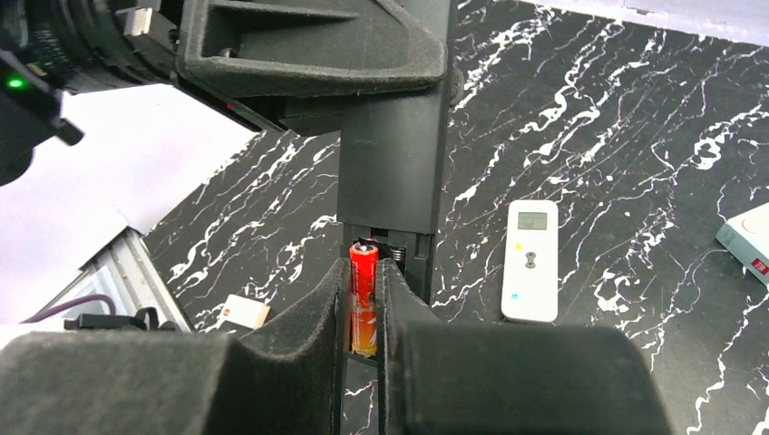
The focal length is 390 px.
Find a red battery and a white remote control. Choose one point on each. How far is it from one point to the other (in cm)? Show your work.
Red battery: pixel (364, 253), depth ≈ 13.7 cm
White remote control: pixel (530, 281), depth ≈ 37.4 cm
Difference across the image ≈ 15.2 cm
Depth difference = 37.4 − 13.7 = 23.7 cm
Straight-line distance = √(difference across the image² + depth difference²) = √(15.2² + 23.7²) = 28.2 cm
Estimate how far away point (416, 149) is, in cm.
12.6
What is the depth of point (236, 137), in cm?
66.8
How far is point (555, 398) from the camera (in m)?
0.030
